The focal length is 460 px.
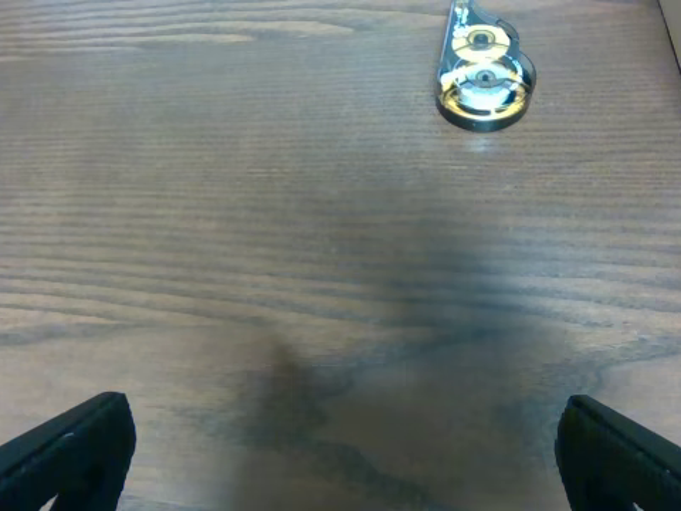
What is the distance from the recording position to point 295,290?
7.73 inches

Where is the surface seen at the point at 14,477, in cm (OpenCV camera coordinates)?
(-4.6, 3.1, 6.4)

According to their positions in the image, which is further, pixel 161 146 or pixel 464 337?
pixel 161 146

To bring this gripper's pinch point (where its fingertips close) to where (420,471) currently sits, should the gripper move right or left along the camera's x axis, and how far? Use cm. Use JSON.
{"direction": "right", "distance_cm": 2.8}

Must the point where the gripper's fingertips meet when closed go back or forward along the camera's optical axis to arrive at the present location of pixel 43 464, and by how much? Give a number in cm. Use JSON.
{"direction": "back", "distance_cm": 2.5}

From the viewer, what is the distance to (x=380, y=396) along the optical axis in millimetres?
172

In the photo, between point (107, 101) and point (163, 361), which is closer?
point (163, 361)

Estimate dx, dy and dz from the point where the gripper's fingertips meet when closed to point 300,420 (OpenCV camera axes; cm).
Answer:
(-1.4, 2.8, 7.6)

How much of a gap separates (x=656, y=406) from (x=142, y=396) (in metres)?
0.19

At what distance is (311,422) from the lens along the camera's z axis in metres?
0.17

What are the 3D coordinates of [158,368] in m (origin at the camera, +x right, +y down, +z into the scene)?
(-0.075, 0.046, 0.189)

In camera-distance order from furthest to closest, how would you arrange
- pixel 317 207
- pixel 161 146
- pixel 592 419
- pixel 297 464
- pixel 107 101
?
1. pixel 107 101
2. pixel 161 146
3. pixel 317 207
4. pixel 297 464
5. pixel 592 419

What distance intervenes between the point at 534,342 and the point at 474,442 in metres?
0.04

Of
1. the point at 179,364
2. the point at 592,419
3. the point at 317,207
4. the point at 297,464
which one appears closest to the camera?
the point at 592,419

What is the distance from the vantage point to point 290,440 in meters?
0.17

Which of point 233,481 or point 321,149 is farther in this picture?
point 321,149

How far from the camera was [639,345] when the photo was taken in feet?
0.55

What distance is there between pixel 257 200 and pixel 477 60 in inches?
5.04

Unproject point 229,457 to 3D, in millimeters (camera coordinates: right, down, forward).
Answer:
(-41, 74, 169)

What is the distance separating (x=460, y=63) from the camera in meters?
0.23

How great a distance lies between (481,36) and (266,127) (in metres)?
0.12

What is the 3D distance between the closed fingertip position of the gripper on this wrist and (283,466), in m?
0.08

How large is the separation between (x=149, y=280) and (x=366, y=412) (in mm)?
114

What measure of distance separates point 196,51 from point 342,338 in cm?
20.4

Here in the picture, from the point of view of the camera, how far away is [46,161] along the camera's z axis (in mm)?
253

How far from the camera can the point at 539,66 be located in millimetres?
236

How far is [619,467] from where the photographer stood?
0.08m
